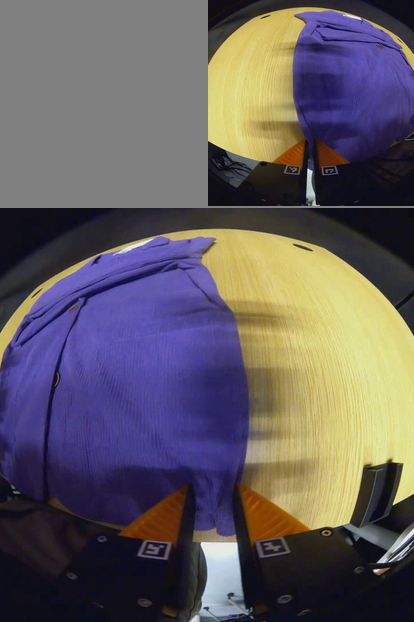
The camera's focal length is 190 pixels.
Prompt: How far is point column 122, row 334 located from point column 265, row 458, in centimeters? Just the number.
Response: 17.0

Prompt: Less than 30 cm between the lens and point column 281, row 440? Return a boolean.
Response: True

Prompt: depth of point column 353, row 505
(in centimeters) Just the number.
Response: 11.4

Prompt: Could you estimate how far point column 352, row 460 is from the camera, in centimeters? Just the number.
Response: 12.2

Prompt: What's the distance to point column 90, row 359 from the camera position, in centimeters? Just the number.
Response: 13.9

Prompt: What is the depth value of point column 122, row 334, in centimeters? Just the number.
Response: 14.2

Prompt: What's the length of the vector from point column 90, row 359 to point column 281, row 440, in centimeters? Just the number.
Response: 18.1

